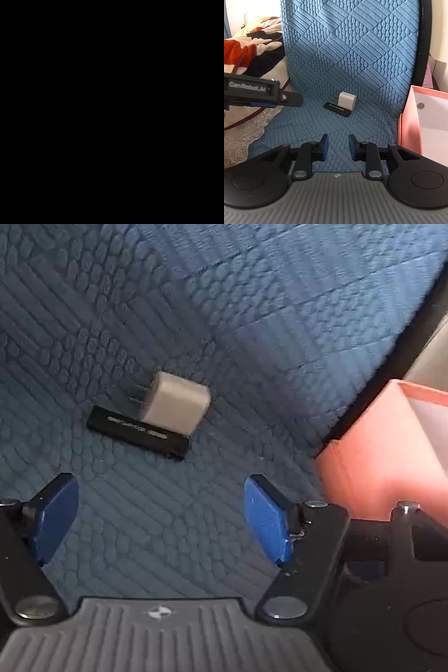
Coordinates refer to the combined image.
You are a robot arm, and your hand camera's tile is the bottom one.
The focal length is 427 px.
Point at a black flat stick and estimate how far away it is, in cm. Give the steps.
Position in the image: (139, 432)
Edge pixels: (88, 416), (187, 450)
Size in pixels = √((187 - 88)² + (450 - 416)²) = 105 px
Real size ≈ 8.0 cm
Distance from the camera = focal length · real size / size in pixels = 427 · 8.0 / 105 = 32.5 cm
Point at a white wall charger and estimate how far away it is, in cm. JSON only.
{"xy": [177, 403], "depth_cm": 32.0}
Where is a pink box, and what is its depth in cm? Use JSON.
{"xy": [360, 476], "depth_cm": 35.5}
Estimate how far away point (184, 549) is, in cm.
27.3
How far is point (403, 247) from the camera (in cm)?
25.2
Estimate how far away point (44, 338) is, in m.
0.274
